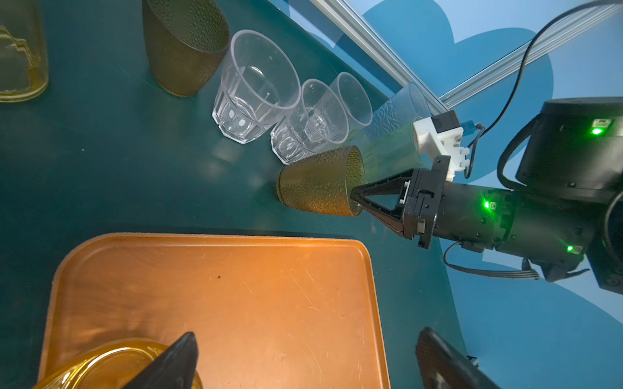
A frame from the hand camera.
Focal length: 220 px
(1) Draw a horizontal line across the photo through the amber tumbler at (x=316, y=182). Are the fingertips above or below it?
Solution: In the photo, the fingertips are below the amber tumbler at (x=316, y=182).
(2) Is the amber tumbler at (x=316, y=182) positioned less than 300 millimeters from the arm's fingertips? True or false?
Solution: true
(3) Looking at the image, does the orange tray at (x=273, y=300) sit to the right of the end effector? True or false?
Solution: false
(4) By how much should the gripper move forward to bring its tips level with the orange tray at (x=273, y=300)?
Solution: About 129 millimeters, forward only.
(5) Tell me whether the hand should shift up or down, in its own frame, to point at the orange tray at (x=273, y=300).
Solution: You'd move down.
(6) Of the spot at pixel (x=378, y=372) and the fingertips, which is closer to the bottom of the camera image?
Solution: The spot at pixel (x=378, y=372) is nearer the bottom of the camera image than the fingertips.
